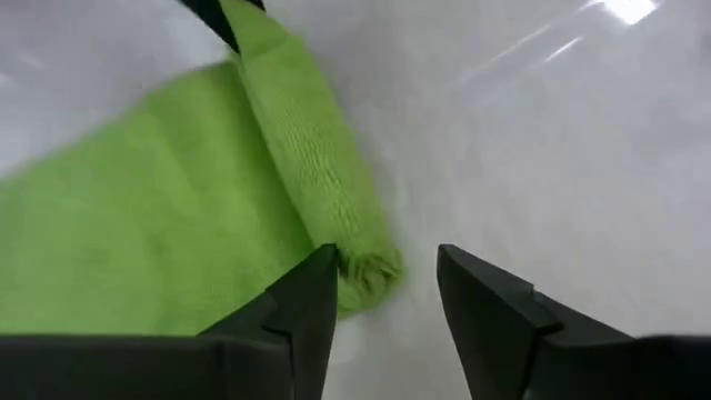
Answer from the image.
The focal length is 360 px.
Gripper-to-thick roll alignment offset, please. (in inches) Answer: Pointing the fingers straight at the thick roll calls for a shift of 1.0 inches to the left and 0.9 inches up.
